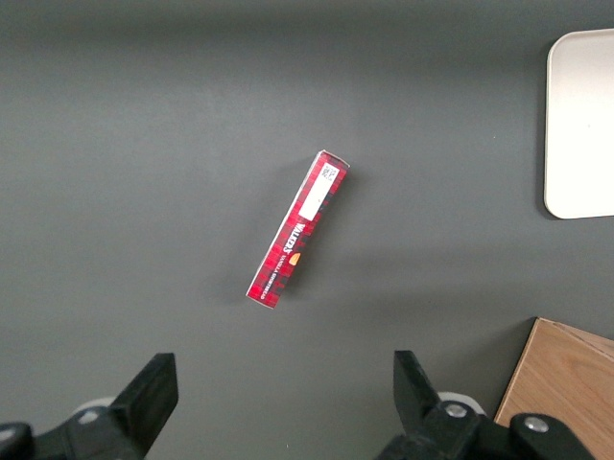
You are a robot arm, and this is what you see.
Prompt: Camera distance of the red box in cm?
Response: 47.7 cm.

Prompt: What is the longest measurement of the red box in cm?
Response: 22.1 cm.

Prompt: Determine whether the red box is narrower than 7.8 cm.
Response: Yes.

